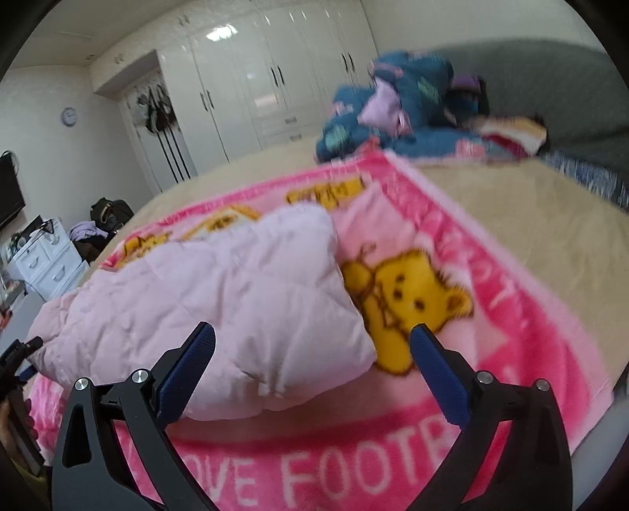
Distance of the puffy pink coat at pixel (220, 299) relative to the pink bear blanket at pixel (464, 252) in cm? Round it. Roughly 31 cm.
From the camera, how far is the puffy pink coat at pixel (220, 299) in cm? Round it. It's roughly 21 cm from the lens.
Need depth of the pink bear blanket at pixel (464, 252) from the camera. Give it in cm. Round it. Roughly 29 cm.
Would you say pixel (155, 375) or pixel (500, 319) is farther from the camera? My answer is pixel (500, 319).
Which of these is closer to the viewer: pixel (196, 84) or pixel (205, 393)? That's pixel (205, 393).
